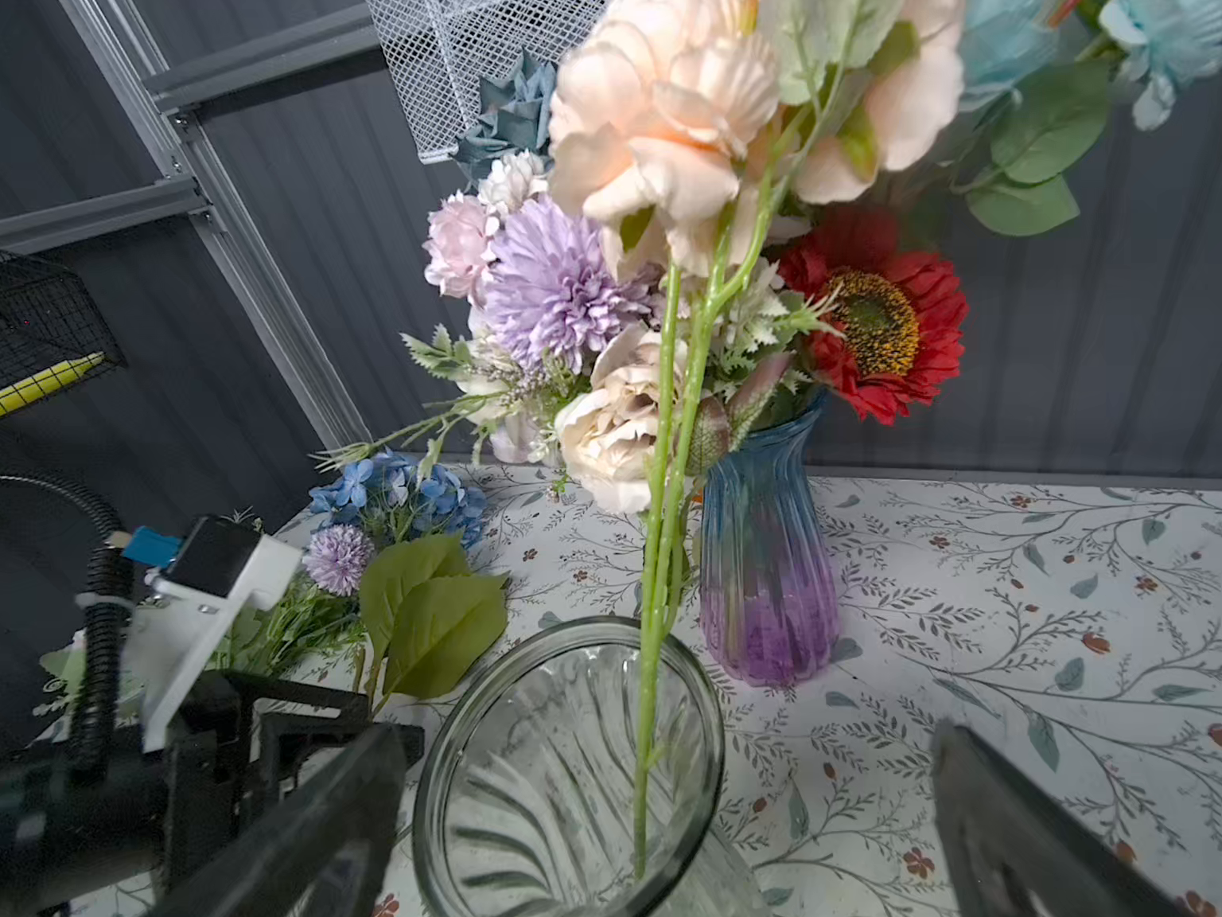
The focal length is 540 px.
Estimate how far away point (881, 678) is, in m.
0.393
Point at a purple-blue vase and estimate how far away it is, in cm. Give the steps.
Position in the image: (770, 618)
Edge pixels: (703, 544), (822, 536)
Span in pixels = √((822 − 703)² + (544 − 536)²) = 119 px
Physical span ≈ 8.1 cm
Distance from the camera = focal length × physical span / span in pixels = 540 × 8.1 / 119 = 36.8 cm
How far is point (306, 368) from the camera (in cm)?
78.3
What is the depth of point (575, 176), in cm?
14.4
